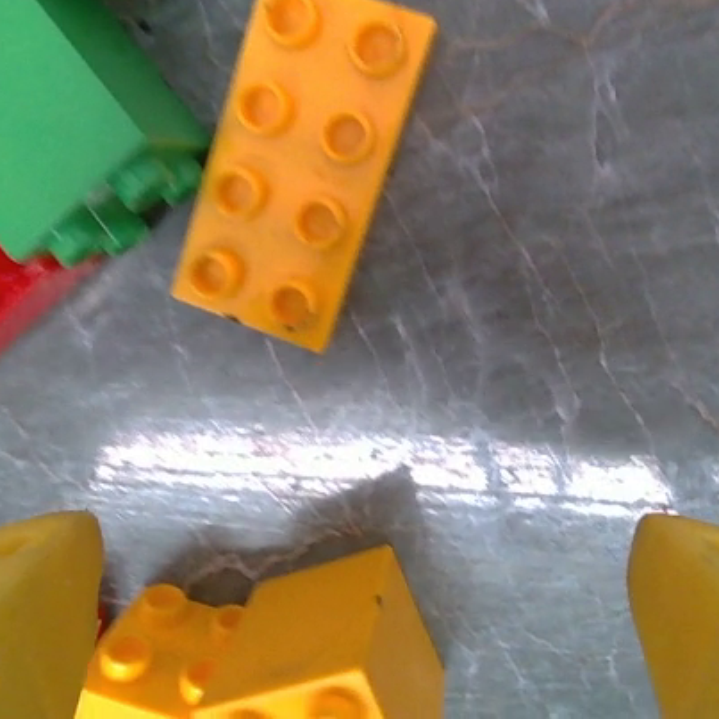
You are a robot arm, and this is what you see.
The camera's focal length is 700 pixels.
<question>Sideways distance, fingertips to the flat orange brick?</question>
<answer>1.1 cm left</answer>
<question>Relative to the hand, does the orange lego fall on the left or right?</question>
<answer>left</answer>
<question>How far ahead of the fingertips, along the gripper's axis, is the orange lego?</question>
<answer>1.1 cm</answer>
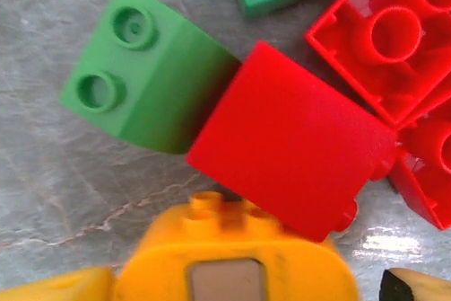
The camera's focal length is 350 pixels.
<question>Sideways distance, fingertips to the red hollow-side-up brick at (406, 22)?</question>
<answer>3.9 cm right</answer>
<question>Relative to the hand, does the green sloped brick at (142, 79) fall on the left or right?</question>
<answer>left</answer>
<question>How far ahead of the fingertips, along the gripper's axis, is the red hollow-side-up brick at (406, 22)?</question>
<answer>2.2 cm</answer>
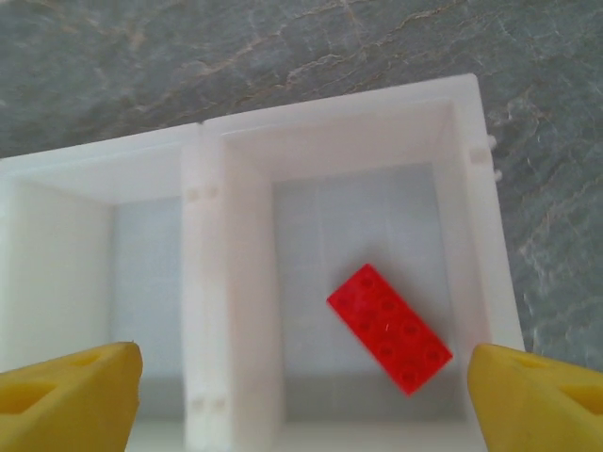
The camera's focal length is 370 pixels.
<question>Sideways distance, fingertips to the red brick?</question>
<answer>4.3 cm right</answer>
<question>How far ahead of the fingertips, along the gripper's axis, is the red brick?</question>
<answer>7.9 cm</answer>
